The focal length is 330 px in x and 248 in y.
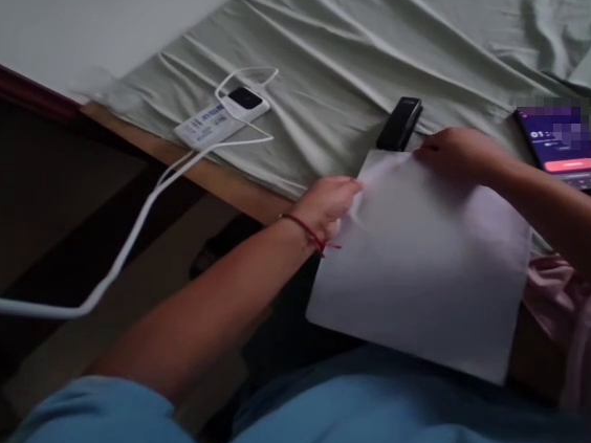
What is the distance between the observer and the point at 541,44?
383 millimetres

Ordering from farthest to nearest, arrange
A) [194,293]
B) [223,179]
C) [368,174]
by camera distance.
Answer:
[223,179] → [368,174] → [194,293]

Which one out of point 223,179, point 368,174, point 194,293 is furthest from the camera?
point 223,179

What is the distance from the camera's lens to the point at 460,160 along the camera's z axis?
0.994ft

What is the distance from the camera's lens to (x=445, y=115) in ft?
1.344

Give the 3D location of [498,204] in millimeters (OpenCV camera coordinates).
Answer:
(222, -21, 333)

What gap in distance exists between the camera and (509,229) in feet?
1.080

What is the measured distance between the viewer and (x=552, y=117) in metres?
0.339

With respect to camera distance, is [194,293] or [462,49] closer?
[194,293]

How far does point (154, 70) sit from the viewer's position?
2.064 feet

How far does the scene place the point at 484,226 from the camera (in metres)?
0.338

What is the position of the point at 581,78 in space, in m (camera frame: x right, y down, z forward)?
(0.393, -0.253, 0.354)

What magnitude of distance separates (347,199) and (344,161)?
0.117 m

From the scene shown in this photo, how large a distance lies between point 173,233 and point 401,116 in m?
0.926

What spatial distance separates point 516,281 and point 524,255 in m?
0.035

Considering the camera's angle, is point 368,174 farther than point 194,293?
Yes

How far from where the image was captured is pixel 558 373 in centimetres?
32.3

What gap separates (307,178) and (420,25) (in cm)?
40.2

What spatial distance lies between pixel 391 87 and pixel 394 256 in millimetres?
323

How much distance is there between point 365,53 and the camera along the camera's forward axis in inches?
18.50

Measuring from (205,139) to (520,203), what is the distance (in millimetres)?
432

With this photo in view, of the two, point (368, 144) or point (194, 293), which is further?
point (368, 144)

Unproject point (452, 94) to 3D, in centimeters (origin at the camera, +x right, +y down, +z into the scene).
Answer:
(22.6, -23.9, 41.2)
